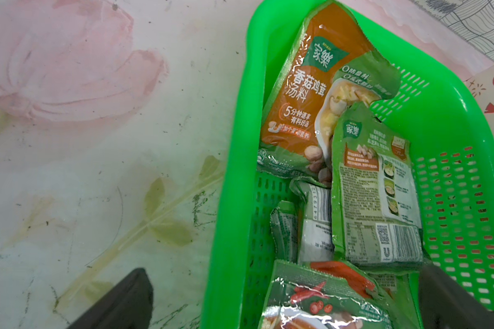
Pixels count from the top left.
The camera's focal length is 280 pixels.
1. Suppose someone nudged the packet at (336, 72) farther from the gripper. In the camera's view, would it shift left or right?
Right.
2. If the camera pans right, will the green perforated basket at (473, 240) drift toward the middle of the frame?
Yes.
